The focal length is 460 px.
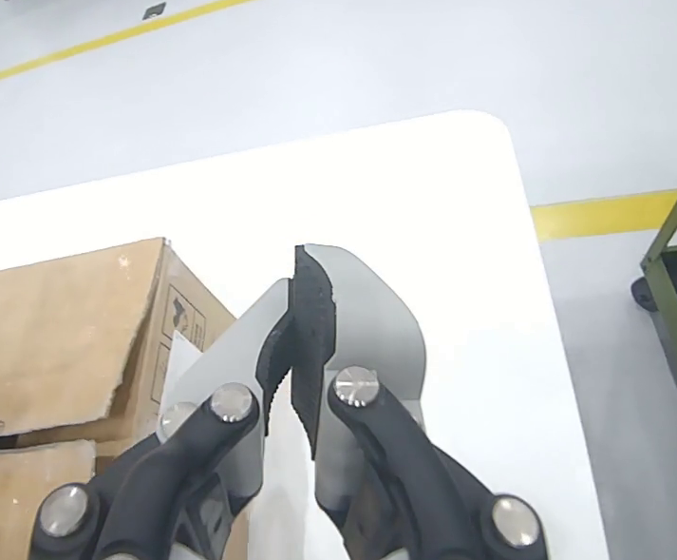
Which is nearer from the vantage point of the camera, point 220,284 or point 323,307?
point 323,307

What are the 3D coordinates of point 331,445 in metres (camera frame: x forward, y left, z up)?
(0.086, 0.002, -0.031)

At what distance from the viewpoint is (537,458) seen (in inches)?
12.28

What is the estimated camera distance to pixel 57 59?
7.069 ft

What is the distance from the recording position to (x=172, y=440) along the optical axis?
3.01 inches

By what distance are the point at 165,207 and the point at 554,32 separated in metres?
1.432

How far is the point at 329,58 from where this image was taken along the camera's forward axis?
5.335 feet

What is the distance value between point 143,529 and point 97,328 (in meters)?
0.212

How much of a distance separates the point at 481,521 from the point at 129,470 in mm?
59

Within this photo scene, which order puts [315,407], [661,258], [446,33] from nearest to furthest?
[315,407]
[661,258]
[446,33]

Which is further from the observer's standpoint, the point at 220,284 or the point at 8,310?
the point at 220,284

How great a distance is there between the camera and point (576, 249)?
41.46 inches

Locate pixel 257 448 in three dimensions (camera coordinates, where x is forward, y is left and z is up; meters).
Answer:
(0.085, 0.016, -0.032)

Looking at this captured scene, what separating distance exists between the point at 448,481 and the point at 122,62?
93.95 inches

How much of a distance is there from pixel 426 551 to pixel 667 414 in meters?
1.001

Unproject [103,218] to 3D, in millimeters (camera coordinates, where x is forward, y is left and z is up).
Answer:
(546, 298, 77)

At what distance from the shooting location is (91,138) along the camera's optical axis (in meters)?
1.727

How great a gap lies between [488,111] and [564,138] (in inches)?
8.82

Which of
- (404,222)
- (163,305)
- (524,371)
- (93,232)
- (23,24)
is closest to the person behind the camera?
(163,305)

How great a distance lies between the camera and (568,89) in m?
1.301

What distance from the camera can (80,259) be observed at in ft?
0.917

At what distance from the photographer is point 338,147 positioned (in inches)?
19.97
